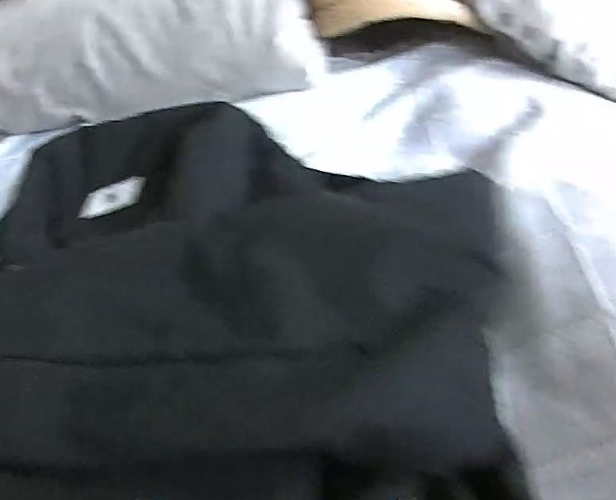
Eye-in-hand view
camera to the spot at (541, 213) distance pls Maybe 33.4 centimetres.
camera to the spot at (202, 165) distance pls Maybe 36.7 centimetres.
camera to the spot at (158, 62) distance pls Maybe 50.5 centimetres.
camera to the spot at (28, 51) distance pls Maybe 52.1 centimetres.
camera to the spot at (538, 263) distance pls Maybe 29.8 centimetres.
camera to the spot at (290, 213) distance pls Maybe 32.1 centimetres.
